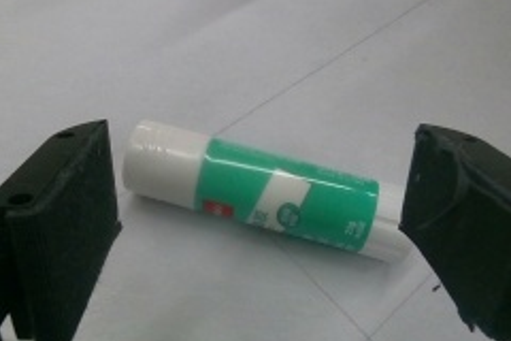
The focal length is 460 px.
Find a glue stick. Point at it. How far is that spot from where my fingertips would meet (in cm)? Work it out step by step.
Where the fingertips would meet: pixel (250, 178), depth ≈ 10.8 cm
Glue stick: pixel (324, 205), depth ≈ 14.4 cm
Forward = object depth − fingertip depth = 14.4 − 10.8 = 3.6 cm
Right of the fingertips ≈ 2.5 cm
Down from the fingertips ≈ 0.7 cm
Distance = √(forward² + right² + down²) = √(3.6² + 2.5² + 0.7²) = 4.4 cm
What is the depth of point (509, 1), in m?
0.236
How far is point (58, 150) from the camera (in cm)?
9.3
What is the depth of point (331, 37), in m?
0.215
